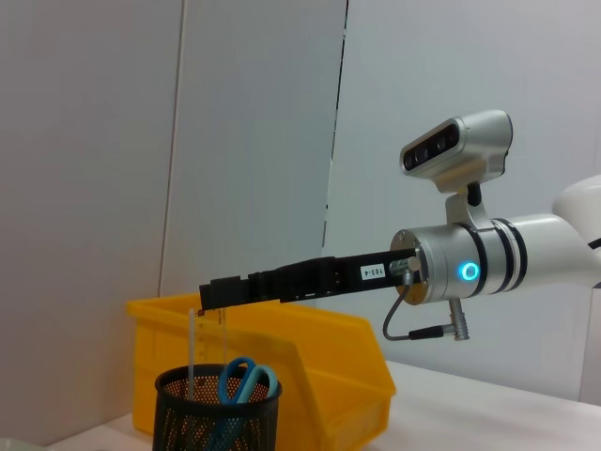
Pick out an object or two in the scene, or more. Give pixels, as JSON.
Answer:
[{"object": "clear ruler", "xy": [208, 349]}]

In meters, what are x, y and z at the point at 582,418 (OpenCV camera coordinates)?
(0.350, 0.232, 0.700)

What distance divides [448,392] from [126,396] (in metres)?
0.41

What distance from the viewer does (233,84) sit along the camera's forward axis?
26.41 inches

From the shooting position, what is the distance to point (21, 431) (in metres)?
0.47

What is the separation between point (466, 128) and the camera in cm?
40.1

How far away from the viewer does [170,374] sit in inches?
15.34

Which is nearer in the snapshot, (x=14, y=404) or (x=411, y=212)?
(x=14, y=404)

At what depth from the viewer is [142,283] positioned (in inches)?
22.64

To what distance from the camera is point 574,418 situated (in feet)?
2.29

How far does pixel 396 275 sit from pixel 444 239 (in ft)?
0.15

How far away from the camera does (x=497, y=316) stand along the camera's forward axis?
2.716 ft

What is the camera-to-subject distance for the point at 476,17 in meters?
0.84

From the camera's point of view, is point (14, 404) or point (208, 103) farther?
point (208, 103)

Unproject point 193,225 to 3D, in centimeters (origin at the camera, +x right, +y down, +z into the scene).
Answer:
(-11.2, -0.2, 63.7)

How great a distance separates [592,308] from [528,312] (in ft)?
0.26

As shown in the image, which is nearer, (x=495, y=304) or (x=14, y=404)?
(x=14, y=404)

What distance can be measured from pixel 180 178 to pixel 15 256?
202 millimetres
